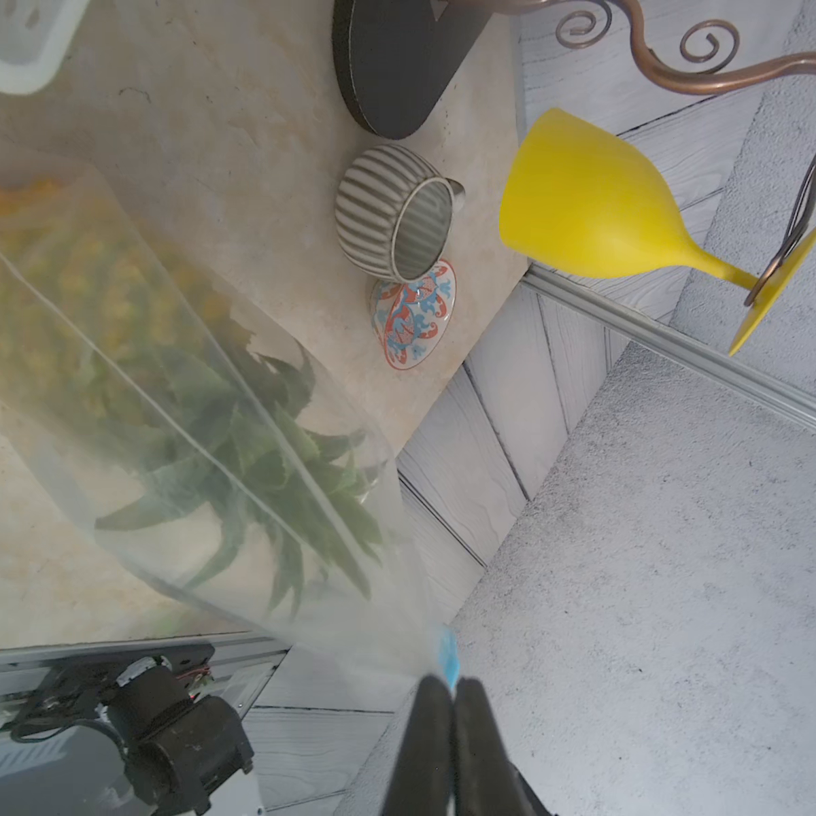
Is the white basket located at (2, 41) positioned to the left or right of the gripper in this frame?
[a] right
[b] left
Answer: b
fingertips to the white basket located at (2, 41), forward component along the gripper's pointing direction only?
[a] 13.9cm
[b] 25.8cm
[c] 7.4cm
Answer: a
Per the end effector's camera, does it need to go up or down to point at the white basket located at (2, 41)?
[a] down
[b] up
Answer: b
